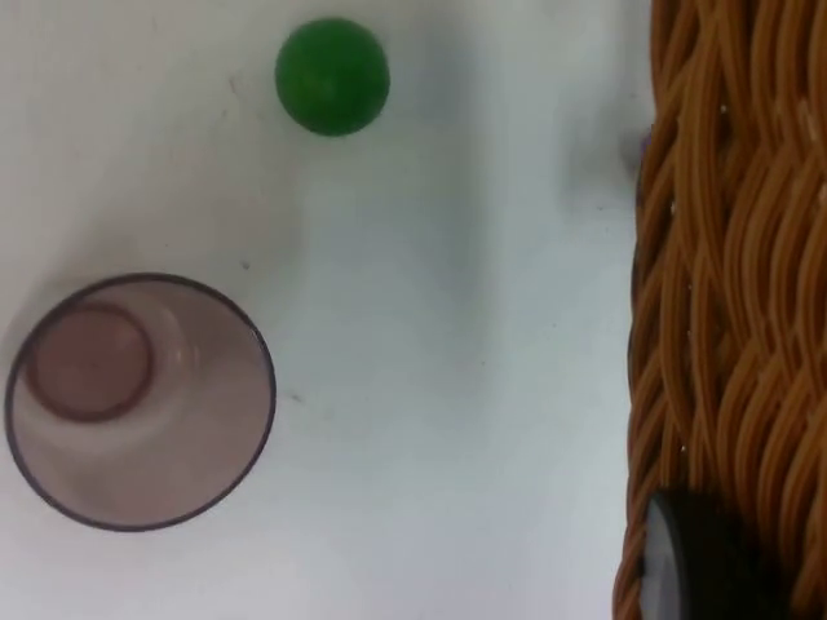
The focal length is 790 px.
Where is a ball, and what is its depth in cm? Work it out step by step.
Position in the image: (332, 76)
Edges: (275, 76), (389, 76)
Size in the image = 389 - 275 = 114 px
Physical size ≈ 4.4 cm
Depth = focal length · physical size / size in the image = 790 · 4.4 / 114 = 30.5 cm
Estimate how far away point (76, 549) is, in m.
0.298
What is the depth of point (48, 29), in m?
0.284
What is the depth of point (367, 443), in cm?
35.8
